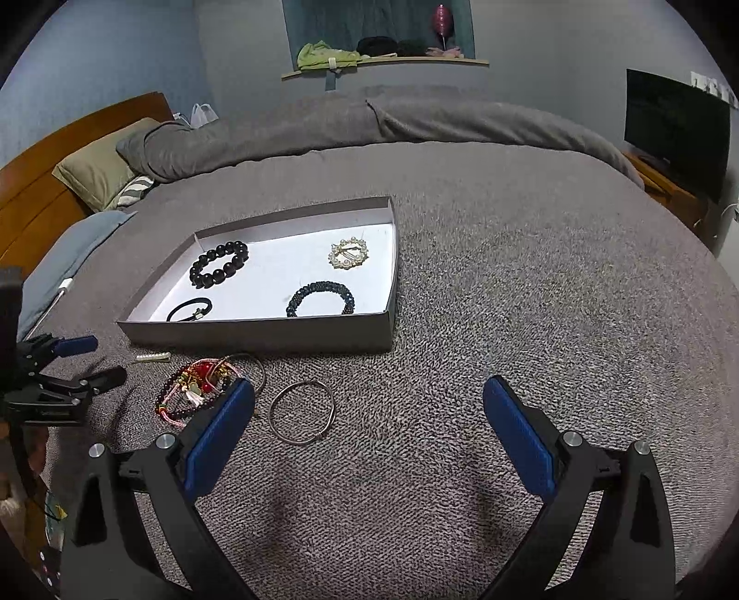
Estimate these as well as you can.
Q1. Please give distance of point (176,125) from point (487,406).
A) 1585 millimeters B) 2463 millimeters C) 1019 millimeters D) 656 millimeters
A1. A) 1585 millimeters

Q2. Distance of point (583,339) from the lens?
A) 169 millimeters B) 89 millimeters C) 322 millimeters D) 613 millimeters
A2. A) 169 millimeters

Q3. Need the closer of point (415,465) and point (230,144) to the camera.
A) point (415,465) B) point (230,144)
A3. A) point (415,465)

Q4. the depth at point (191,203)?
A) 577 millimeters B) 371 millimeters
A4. A) 577 millimeters

